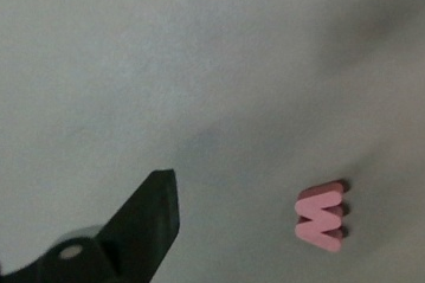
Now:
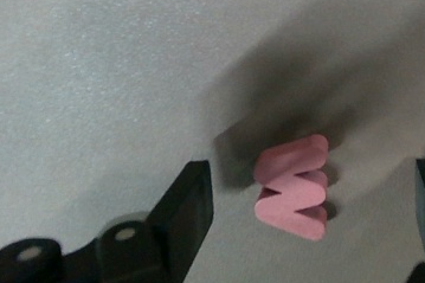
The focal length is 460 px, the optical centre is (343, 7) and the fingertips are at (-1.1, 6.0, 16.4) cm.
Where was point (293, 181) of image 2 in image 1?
[320, 212]
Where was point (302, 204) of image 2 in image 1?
[326, 228]
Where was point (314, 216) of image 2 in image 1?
[333, 236]
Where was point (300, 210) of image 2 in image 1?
[324, 232]
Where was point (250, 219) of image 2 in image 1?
[291, 237]
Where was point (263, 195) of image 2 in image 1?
[300, 221]
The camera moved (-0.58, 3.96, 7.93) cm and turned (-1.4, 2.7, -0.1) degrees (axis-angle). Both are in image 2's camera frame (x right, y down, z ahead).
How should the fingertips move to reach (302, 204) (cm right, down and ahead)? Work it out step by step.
Same point in image 1: (326, 228)
Lens distortion: small
Corrected for the turn = (326, 228) rotated by (1.4, -2.7, 0.1) degrees = (304, 215)
Disparity in y = 215 - 204 = 11 px
Pixels from centre = 215 - 7 = 208 px
Depth = (focal length * move down - pixels from centre * move ahead) / disparity = (460 * 3.96 - 208 * 7.93) / 11 = (1821.6 - 1649.44) / 11 = 172.16 / 11 = 15.7 cm
Right of the camera = (x - centre x) * depth / focal length = (302 - 343) * 15.7 / 460 = -1.4 cm
Down from the camera = (y - centre y) * depth / focal length = (204 - 7) * 15.7 / 460 = 6.7 cm
From the fingertips = (right, down, depth) - fingertips = (-1.4, 6.7, 15.7) - (-1.1, 6.0, 16.4) = (-0.3, 0.7, -0.7) cm
Between the fingers? yes
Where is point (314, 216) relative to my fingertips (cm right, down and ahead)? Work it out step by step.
Same point in image 1: (333, 236)
Lens distortion: small
Corrected for the turn = (333, 236) rotated by (1.4, -2.7, 0.1) degrees = (311, 223)
Disparity in y = 223 - 216 = 7 px, too small to triangulate
Depth by eye ≈ 15.4 cm
Right of the camera = (x - centre x) * depth / focal length = (314 - 343) * 15.4 / 460 = -1.0 cm
Down from the camera = (y - centre y) * depth / focal length = (216 - 7) * 15.4 / 460 = 7.0 cm
From the fingertips = (right, down, depth) - fingertips = (-1.0, 7.0, 15.4) - (-1.1, 6.0, 16.4) = (0.1, 1.0, -1.0) cm
Between the fingers? yes
